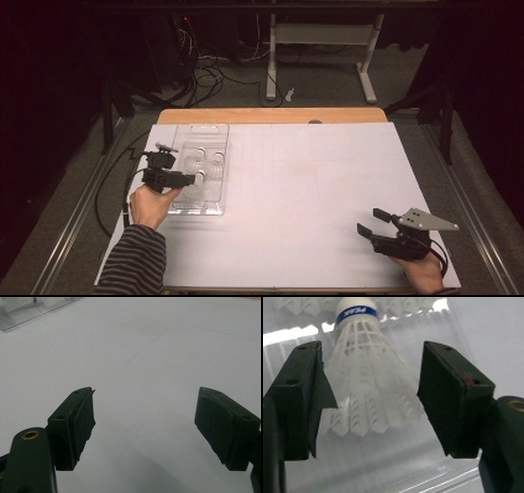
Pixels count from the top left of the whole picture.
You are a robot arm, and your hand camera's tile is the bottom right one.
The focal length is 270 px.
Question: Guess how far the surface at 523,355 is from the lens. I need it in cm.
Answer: 21.1

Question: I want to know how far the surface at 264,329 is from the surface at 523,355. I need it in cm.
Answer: 18.5

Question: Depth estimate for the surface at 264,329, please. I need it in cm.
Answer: 15.7

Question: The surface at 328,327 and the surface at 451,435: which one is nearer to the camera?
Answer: surface at 451,435

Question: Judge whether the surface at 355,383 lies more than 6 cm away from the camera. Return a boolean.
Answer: True

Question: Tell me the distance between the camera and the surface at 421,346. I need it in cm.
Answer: 18.7

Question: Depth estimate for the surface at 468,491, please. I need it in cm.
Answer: 18.0

